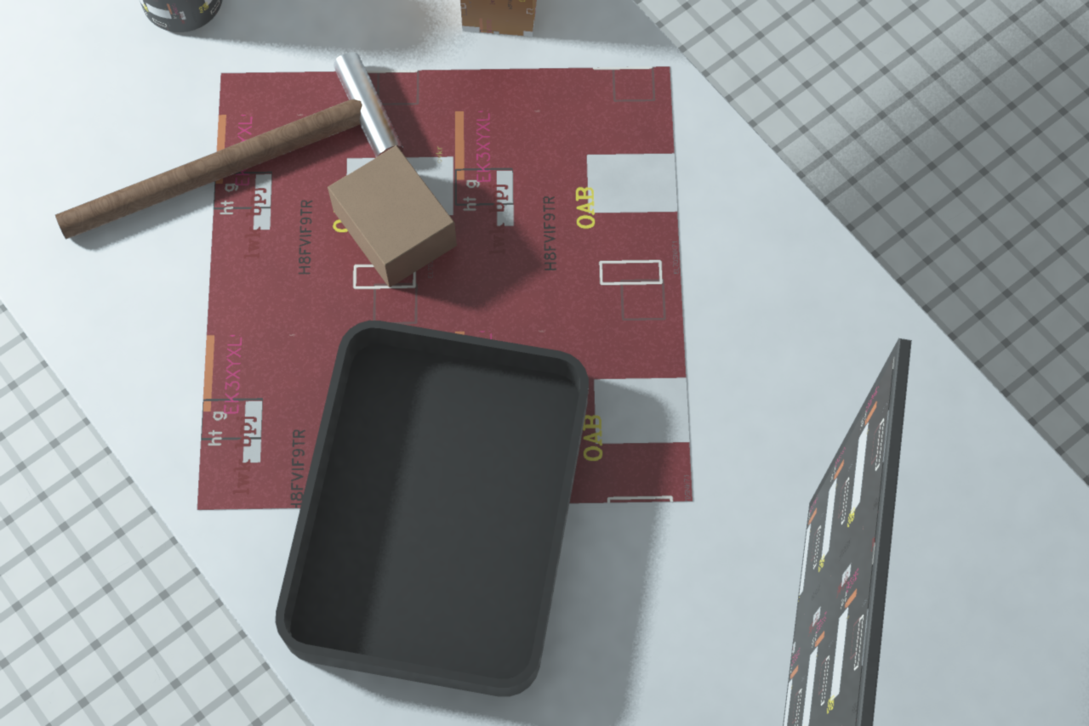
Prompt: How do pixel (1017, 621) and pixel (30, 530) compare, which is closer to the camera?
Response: pixel (1017, 621)

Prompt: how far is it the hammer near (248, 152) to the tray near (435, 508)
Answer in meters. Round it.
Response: around 0.4 meters

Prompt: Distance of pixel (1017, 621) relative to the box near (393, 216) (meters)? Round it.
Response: around 0.7 meters

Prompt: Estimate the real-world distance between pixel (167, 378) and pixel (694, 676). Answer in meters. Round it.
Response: around 0.5 meters

